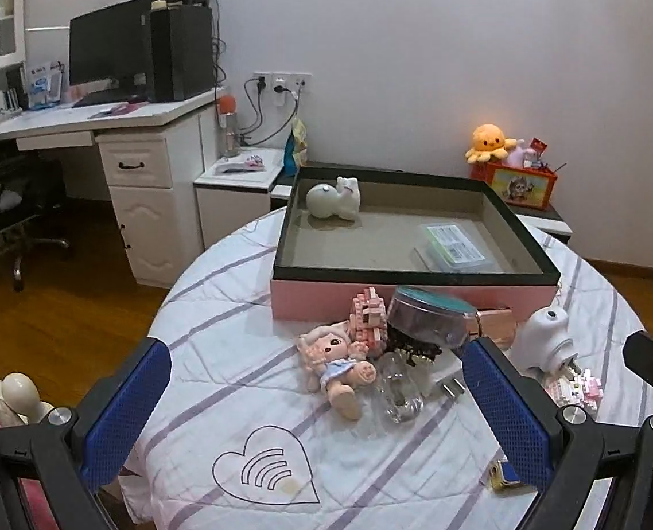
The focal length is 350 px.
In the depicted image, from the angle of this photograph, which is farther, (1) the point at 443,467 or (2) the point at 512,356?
(2) the point at 512,356

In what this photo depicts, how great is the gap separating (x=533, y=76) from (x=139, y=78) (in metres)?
1.71

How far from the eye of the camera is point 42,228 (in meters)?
1.53

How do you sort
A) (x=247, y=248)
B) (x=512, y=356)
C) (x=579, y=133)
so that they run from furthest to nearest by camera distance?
1. (x=579, y=133)
2. (x=247, y=248)
3. (x=512, y=356)

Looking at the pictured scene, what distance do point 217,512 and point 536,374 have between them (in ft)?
0.91

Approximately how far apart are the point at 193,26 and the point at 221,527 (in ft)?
4.63

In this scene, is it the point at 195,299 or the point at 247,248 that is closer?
the point at 195,299

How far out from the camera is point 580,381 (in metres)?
0.23

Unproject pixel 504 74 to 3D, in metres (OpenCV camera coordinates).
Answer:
(0.742, -0.759, 1.160)

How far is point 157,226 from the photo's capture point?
1.19 metres

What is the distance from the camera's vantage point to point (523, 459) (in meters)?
0.07

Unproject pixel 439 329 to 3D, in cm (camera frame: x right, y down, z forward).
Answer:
(8.3, 4.8, 24.8)

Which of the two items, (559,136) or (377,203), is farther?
(559,136)

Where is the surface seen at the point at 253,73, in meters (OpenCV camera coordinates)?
(-0.306, -0.803, 1.311)

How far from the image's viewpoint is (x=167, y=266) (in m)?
1.30

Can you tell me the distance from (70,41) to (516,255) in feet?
6.29

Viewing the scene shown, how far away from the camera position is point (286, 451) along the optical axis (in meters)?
0.21

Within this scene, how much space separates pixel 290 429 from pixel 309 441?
0.053ft

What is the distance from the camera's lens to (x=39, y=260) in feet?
4.65

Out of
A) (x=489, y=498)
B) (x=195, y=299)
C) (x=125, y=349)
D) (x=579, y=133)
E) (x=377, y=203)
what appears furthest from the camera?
(x=579, y=133)

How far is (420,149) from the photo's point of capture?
1410 millimetres

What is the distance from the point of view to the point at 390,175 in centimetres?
47.7

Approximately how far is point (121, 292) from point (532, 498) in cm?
152.7
